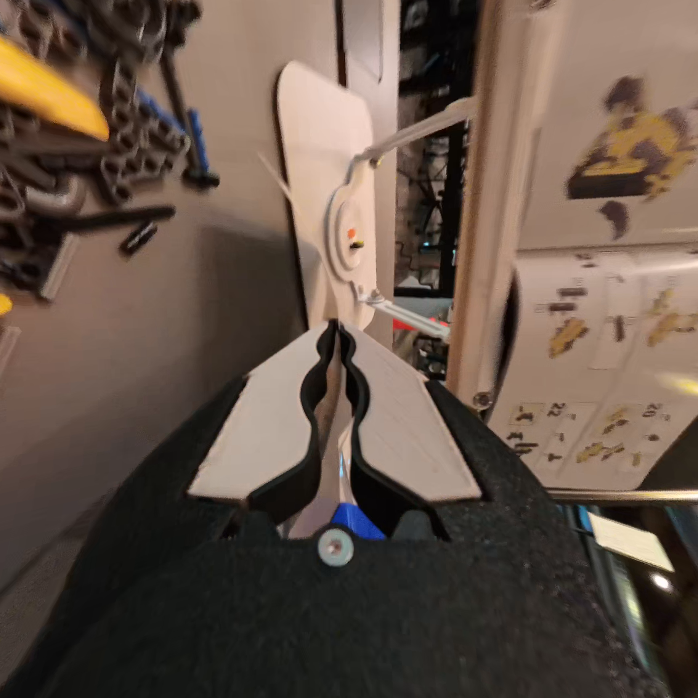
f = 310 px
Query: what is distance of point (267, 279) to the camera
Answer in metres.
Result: About 0.205 metres
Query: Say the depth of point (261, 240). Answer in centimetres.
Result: About 19.6 centimetres
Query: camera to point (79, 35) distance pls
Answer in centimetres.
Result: About 9.7 centimetres
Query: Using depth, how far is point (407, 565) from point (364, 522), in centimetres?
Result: About 35.4 centimetres
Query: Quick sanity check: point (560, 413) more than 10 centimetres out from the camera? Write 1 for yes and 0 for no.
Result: 1
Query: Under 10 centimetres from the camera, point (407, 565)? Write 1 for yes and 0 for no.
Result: 1
